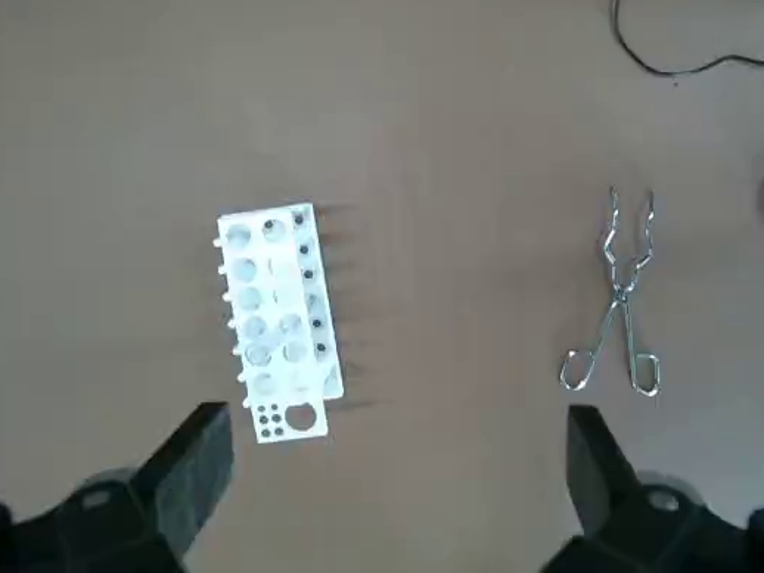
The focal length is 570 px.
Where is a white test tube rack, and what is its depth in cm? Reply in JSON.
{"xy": [276, 324], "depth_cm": 54.3}
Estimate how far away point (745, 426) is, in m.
0.644
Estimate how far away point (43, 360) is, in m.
0.648
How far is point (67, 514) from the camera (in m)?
0.093
